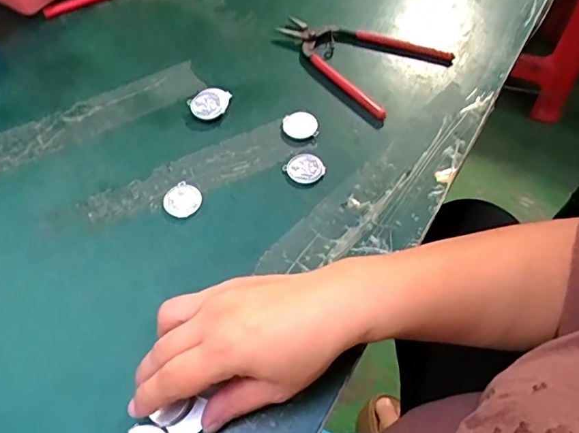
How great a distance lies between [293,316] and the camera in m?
0.273

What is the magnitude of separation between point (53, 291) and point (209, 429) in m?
0.154

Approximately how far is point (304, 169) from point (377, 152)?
65mm

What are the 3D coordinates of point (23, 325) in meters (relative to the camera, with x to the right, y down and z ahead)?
(-0.184, 0.075, 0.340)

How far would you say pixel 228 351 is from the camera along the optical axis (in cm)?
26.0

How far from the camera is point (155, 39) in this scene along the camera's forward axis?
19.41 inches

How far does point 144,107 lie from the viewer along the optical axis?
0.444 m

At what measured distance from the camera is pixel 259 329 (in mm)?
266

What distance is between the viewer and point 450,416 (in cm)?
33.3

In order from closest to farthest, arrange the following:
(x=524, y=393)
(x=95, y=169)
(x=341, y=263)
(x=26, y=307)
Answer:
(x=524, y=393), (x=341, y=263), (x=26, y=307), (x=95, y=169)

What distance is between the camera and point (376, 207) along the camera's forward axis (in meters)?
0.391

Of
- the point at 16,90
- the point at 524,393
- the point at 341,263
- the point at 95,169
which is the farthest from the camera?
the point at 16,90

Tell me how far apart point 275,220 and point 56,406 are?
194 millimetres

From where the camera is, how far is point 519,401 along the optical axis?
23.0 cm

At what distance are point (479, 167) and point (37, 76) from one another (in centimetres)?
113.5

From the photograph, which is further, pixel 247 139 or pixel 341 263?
pixel 247 139

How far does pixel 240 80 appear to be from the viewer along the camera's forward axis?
46.0cm

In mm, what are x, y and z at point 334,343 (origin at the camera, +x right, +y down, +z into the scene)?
(25, 71, 276)

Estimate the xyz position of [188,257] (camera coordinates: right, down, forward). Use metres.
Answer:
(-0.075, 0.030, 0.367)

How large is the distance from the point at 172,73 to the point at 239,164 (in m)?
0.129

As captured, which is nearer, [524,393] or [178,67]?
[524,393]

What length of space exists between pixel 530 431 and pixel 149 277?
25.6 cm

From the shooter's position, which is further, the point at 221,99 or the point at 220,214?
the point at 221,99
